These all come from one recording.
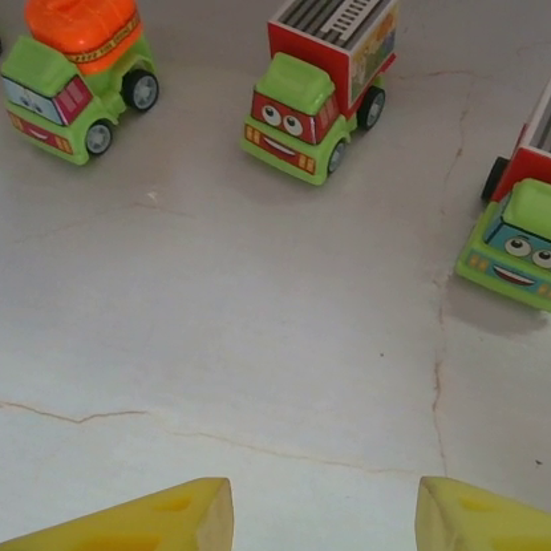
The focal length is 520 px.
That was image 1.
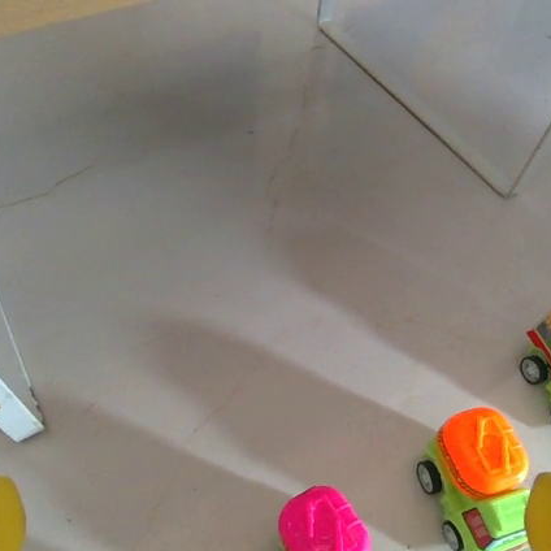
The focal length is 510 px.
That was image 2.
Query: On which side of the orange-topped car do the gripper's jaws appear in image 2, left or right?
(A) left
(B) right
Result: A
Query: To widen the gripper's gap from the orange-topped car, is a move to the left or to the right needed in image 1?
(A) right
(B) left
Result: A
